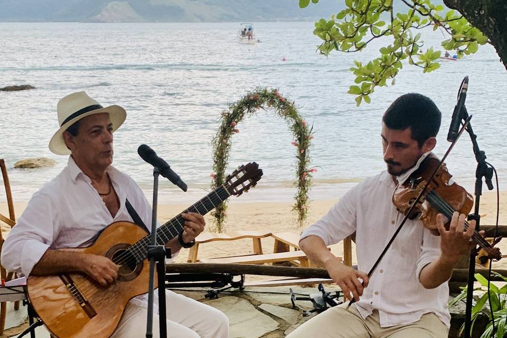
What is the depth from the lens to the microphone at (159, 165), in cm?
246.1
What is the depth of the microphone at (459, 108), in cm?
224.6
